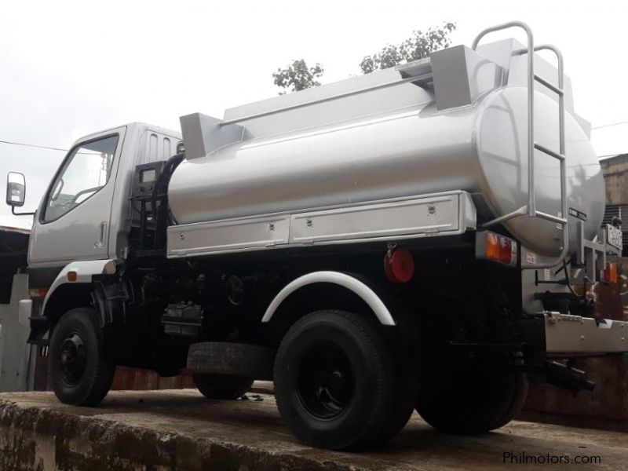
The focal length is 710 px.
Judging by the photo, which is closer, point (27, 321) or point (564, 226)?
point (564, 226)

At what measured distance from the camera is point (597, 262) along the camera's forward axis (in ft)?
15.5

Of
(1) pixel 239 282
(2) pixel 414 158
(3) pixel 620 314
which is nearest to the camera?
(2) pixel 414 158

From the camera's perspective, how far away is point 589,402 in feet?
21.8

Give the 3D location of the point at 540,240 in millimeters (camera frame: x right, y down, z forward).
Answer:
(1363, 31, 4270)

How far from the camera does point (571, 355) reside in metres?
4.31

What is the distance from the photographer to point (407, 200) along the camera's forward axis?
4.05m

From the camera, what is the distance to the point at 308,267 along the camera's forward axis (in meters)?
4.89

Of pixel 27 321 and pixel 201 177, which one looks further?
pixel 27 321

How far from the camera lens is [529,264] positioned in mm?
4203

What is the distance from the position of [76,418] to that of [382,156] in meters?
2.91

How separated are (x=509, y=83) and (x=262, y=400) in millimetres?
4280

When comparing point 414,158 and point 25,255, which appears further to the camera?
point 25,255

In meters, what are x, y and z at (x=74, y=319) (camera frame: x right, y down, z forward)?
(-2.07, 0.73, 6.13)

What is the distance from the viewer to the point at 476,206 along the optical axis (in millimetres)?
3979

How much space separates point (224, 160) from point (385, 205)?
5.03 feet

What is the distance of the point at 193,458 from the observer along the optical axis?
4230 mm

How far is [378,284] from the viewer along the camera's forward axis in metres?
4.38

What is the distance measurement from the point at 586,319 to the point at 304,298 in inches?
68.5

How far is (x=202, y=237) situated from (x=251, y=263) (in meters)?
0.40

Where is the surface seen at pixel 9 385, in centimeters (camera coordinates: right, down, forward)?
(-637, 313, 1487)

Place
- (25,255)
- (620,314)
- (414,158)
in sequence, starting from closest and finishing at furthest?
1. (414,158)
2. (620,314)
3. (25,255)

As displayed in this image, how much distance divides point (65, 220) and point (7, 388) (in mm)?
9954
